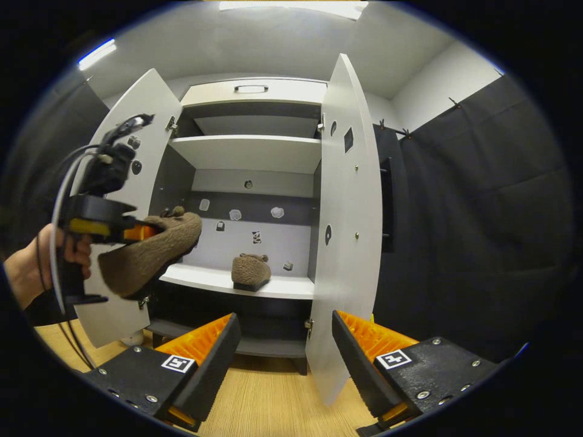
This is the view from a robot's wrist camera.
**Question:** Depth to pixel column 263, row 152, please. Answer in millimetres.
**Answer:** About 596 mm from the camera.

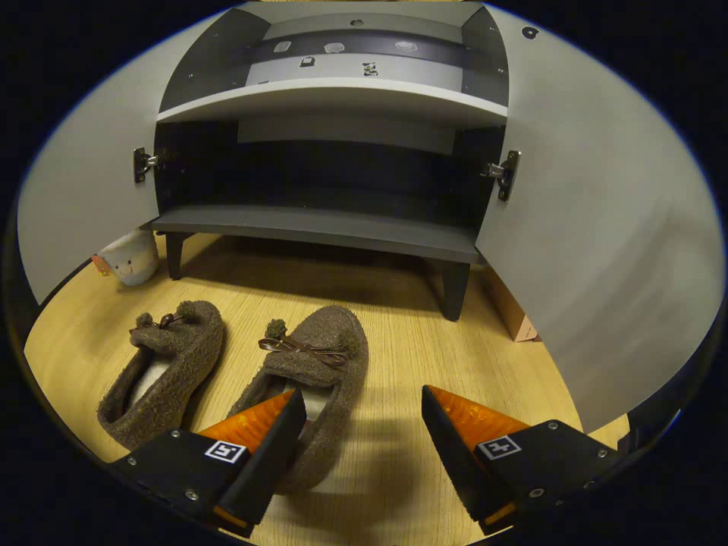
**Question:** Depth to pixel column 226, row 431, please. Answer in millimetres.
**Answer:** About 78 mm from the camera.

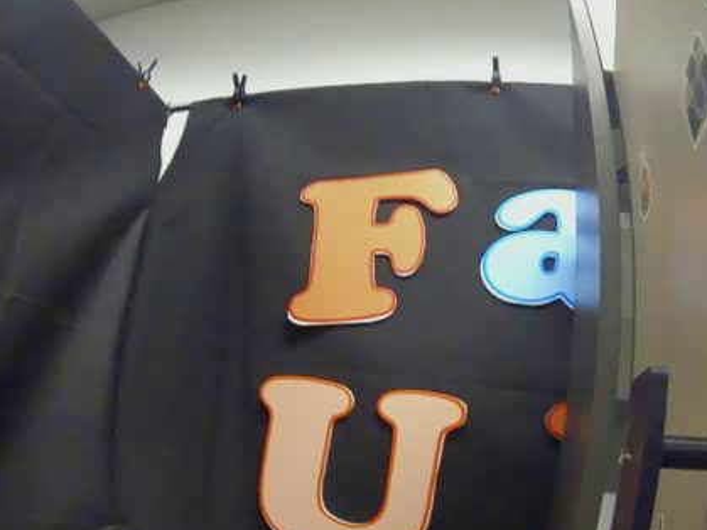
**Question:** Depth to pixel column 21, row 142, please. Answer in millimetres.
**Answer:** About 735 mm from the camera.

